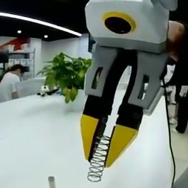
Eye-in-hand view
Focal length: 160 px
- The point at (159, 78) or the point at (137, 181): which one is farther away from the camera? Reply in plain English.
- For the point at (159, 78) versus the point at (137, 181), the deeper object is the point at (137, 181).
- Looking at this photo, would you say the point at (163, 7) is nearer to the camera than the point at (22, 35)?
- Yep.
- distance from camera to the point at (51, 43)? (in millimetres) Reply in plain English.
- Along the camera's viewing axis, the point at (51, 43) is 6526 mm out.
